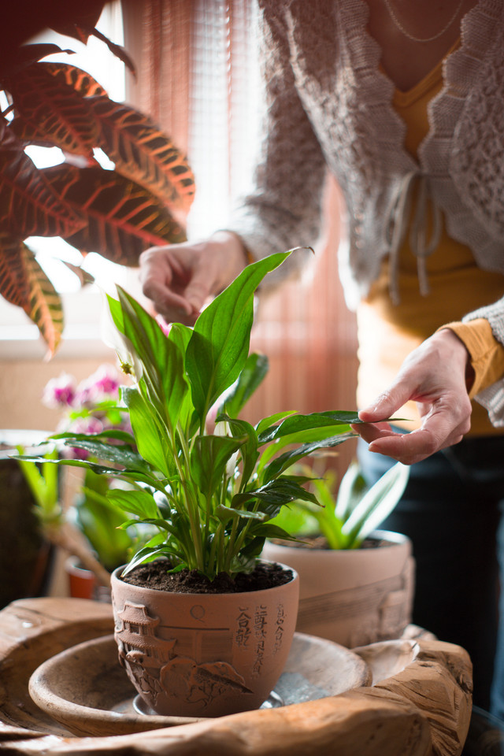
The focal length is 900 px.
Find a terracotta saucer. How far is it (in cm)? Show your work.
Pixel: (121, 711)
Edge pixels: (31, 697), (369, 671)
Apparent size = sqrt((369 - 31)^2 + (697 - 671)^2) = 339 px
True size: about 29.6 cm
Depth = focal length * true size / apparent size = 900 * 29.6 / 339 = 78.6 cm
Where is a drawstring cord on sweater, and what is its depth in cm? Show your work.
Pixel: (415, 229)
Edge pixels: (398, 303), (415, 171)
Apparent size = sqrt((415 - 398)^2 + (303 - 171)^2) = 133 px
True size: about 14.0 cm
Depth = focal length * true size / apparent size = 900 * 14.0 / 133 = 94.7 cm
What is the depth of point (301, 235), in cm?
108.4
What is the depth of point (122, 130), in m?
0.88
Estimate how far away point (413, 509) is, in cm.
112.0
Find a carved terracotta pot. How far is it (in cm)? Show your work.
Pixel: (203, 646)
Edge pixels: (118, 645), (290, 646)
Apparent size = sqrt((290 - 118)^2 + (646 - 645)^2) = 172 px
True size: about 13.4 cm
Depth = focal length * true size / apparent size = 900 * 13.4 / 172 = 70.1 cm
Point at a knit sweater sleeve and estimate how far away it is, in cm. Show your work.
Pixel: (282, 164)
Edge pixels: (275, 285), (282, 16)
Apparent size = sqrt((282 - 275)^2 + (285 - 16)^2) = 269 px
True size: about 31.7 cm
Depth = focal length * true size / apparent size = 900 * 31.7 / 269 = 106.1 cm
